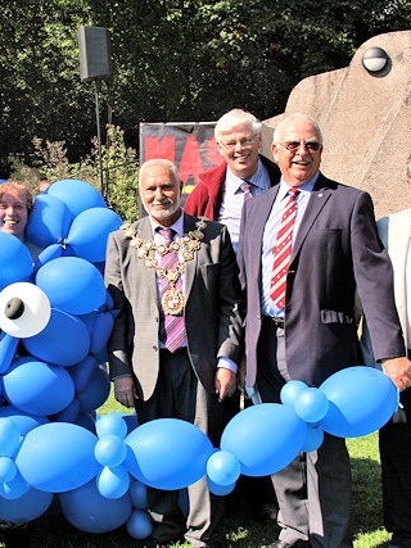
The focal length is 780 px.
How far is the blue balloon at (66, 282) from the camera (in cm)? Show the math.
Endpoints: (35, 283), (104, 283)
Actual size: about 31.3 cm
Apparent size = 104 - 35 = 69 px
Depth = focal length * actual size / apparent size = 780 * 31.3 / 69 = 353.8 cm
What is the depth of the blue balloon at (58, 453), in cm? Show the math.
Endpoints: (16, 465), (100, 465)
Actual size: about 34.3 cm
Apparent size = 100 - 16 = 84 px
Depth = focal length * actual size / apparent size = 780 * 34.3 / 84 = 318.5 cm
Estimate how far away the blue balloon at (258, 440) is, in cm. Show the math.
Endpoints: (220, 439), (305, 439)
Actual size: about 33.8 cm
Apparent size = 305 - 220 = 85 px
Depth = focal length * actual size / apparent size = 780 * 33.8 / 85 = 310.2 cm
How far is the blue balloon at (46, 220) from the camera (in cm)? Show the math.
Endpoints: (57, 197), (41, 247)
Actual size: about 25.9 cm
Apparent size = sqrt((57 - 41)^2 + (247 - 197)^2) = 52 px
Depth = focal length * actual size / apparent size = 780 * 25.9 / 52 = 388.5 cm
